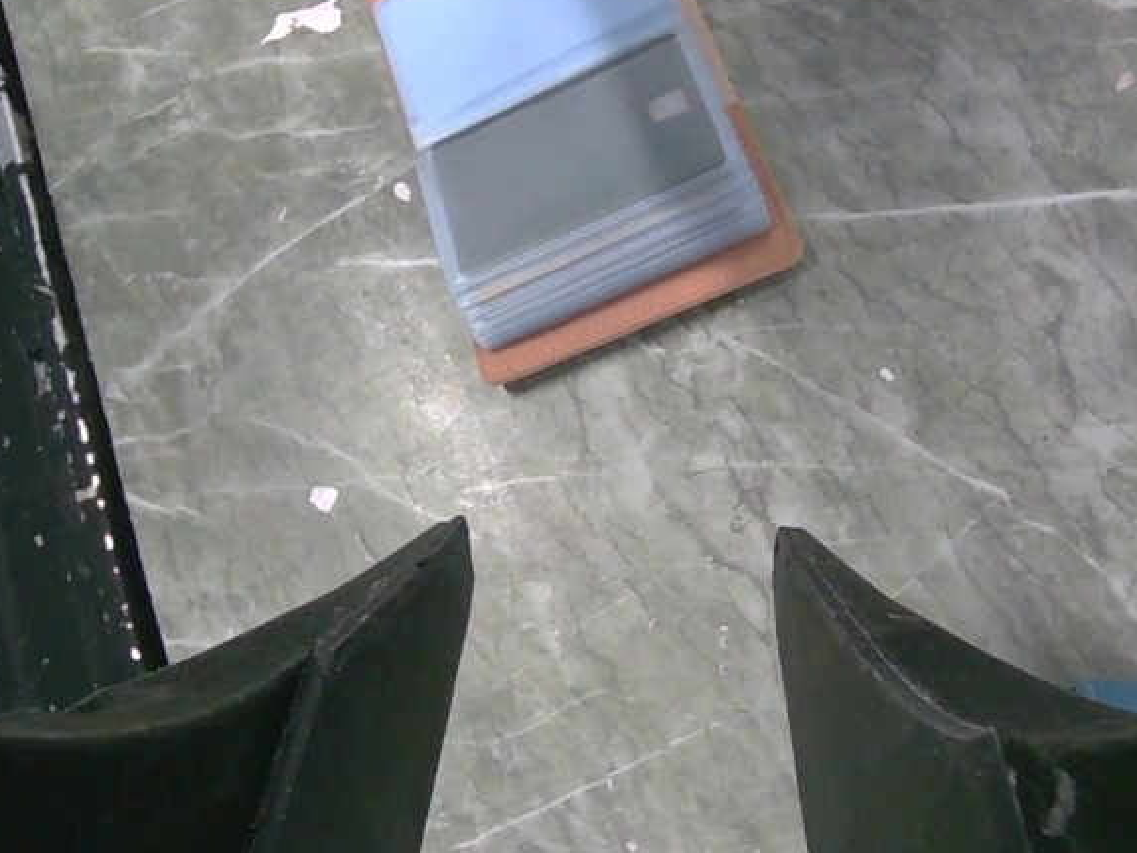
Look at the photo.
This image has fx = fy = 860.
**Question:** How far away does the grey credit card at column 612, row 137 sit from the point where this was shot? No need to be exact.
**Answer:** 26 centimeters.

